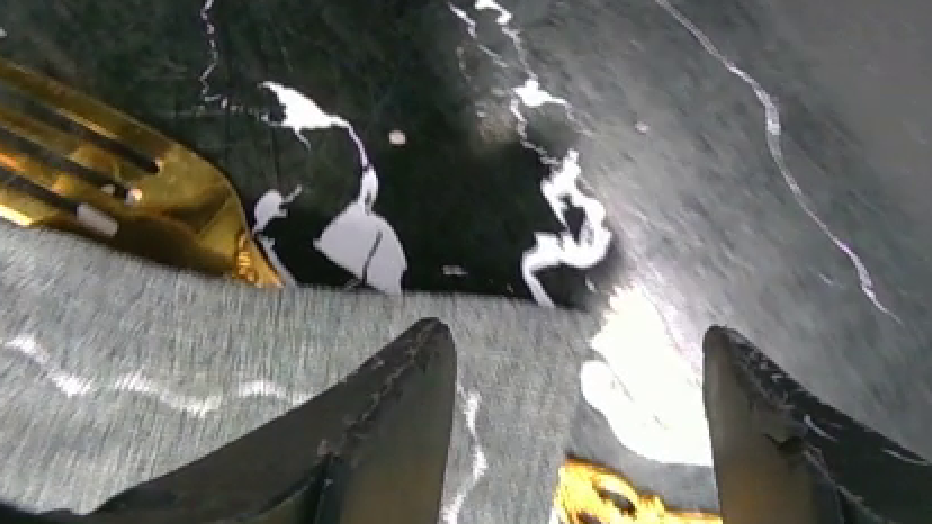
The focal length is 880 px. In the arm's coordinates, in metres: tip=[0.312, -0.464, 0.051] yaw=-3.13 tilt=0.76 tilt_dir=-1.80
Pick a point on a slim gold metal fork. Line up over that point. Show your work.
Slim gold metal fork: pixel (84, 169)
Spot straight below the gripper: (546, 303)
Error right in the picture ≈ -0.088 m
Error up in the picture ≈ 0.028 m
Picture right, in the arm's axes = (cos(yaw), sin(yaw)) = (cos(-3.13), sin(-3.13)) = (-1.000, -0.012)
Picture up, in the arm's axes = (-sin(yaw), cos(yaw)) = (0.012, -1.000)
Move = error right × picture right + error up × picture up = -0.088 × (-1.000, -0.012) + 0.028 × (0.012, -1.000) = (0.088, -0.027) m
Goal = tip + move = (0.312, -0.464) + (0.088, -0.027) = (0.400, -0.491) m
Length of the move = √(0.088² + (-0.027)²) = 0.092 m
Lined up to begin with (within 0.02 m)? 0.092 ≥ 0.02, so no
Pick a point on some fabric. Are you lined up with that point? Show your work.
Fabric: pixel (55, 369)
Spot straight below the gripper: (546, 303)
Error right in the picture ≈ -0.094 m
Error up in the picture ≈ -0.010 m
Picture right, in the arm's axes = (cos(yaw), sin(yaw)) = (cos(-3.13), sin(-3.13)) = (-1.000, -0.012)
Picture up, in the arm's axes = (-sin(yaw), cos(yaw)) = (0.012, -1.000)
Move = error right × picture right + error up × picture up = -0.094 × (-1.000, -0.012) + (-0.010) × (0.012, -1.000) = (0.094, 0.011) m
Goal = tip + move = (0.312, -0.464) + (0.094, 0.011) = (0.406, -0.453) m
Length of the move = √(0.094² + 0.011²) = 0.095 m
Lined up (within 0.02 m)? 0.095 ≥ 0.02, so no
